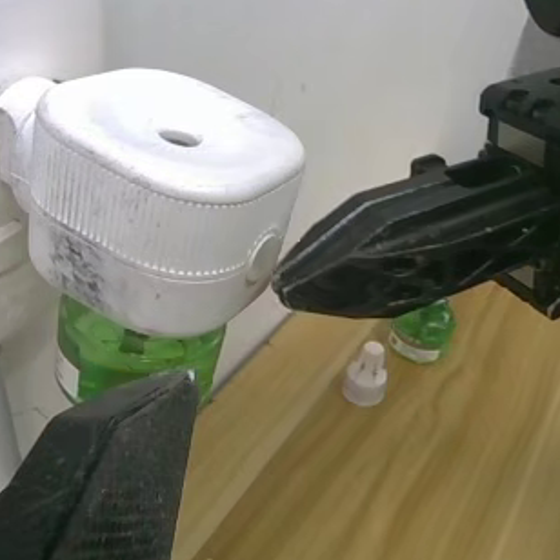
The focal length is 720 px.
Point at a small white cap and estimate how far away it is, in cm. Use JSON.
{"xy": [364, 384], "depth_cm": 44.3}
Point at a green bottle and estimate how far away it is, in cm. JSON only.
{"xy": [420, 333], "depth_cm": 47.9}
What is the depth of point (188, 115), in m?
0.17
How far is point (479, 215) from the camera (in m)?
0.18
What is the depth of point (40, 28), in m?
0.19
